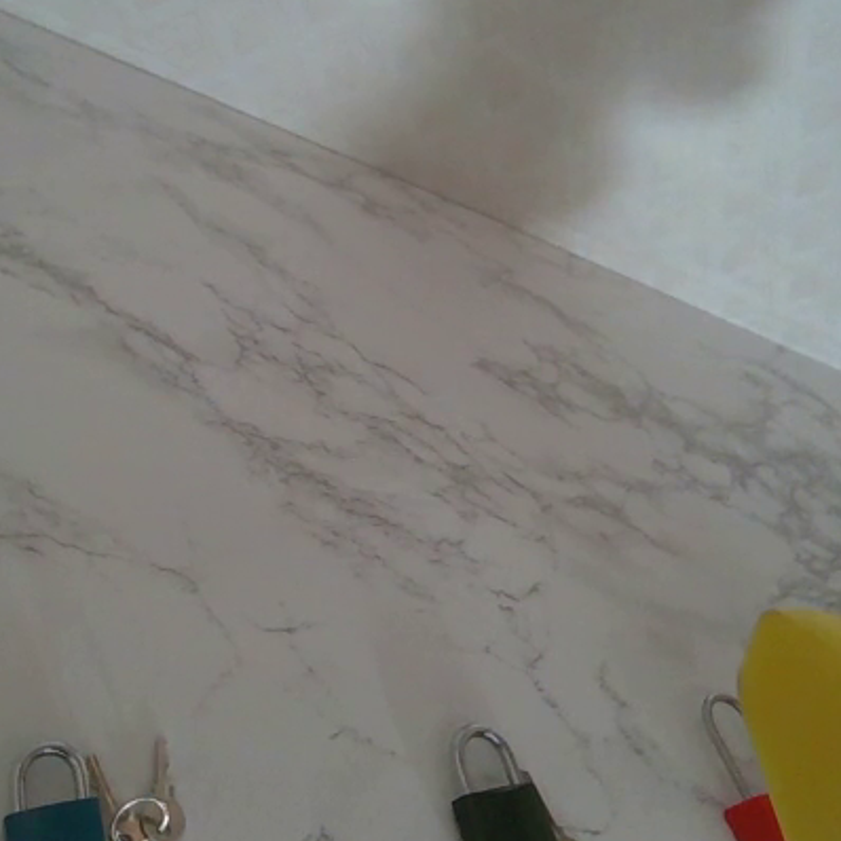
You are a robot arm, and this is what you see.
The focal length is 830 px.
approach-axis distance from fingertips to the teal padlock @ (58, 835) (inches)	2.3
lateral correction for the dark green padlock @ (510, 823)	right
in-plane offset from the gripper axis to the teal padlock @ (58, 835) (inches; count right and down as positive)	[-2.7, 5.2]
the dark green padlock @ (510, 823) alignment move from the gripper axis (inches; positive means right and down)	[2.3, 7.1]
